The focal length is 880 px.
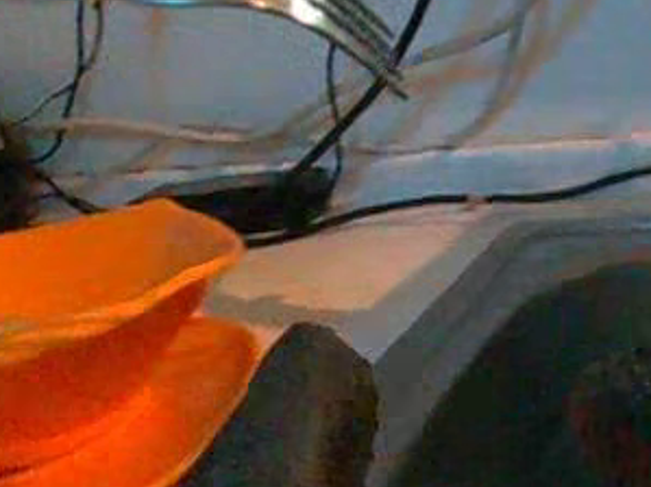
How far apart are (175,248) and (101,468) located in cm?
10.4

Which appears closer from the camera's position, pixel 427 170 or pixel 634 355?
pixel 634 355

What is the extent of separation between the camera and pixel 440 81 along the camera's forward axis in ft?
1.79

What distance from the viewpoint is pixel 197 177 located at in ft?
2.10

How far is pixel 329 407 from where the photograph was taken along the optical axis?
0.278 ft

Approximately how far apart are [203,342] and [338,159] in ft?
0.91

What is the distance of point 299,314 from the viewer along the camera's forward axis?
1.336 feet

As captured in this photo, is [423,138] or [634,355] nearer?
[634,355]

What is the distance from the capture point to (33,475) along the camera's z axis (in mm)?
292

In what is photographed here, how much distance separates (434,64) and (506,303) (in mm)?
201

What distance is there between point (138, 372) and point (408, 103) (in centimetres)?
31.0

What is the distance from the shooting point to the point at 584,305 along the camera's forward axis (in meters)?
0.43

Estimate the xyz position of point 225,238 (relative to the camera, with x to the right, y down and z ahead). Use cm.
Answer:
(-3.4, -0.2, 31.5)

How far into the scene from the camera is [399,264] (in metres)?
0.45

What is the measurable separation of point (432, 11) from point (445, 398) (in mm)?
285

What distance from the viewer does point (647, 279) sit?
0.43 m

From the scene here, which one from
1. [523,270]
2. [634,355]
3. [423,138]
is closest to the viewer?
[634,355]

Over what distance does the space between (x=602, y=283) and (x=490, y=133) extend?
5.94 inches

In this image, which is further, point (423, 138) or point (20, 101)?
point (20, 101)

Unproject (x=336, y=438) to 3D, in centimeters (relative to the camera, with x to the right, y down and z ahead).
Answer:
(0.1, 1.8, 8.1)

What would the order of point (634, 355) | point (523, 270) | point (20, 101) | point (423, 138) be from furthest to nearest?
1. point (20, 101)
2. point (423, 138)
3. point (523, 270)
4. point (634, 355)

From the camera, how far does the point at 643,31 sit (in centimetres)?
48.4

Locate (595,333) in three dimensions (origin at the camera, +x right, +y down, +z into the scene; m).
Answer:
(0.136, 0.045, 0.430)
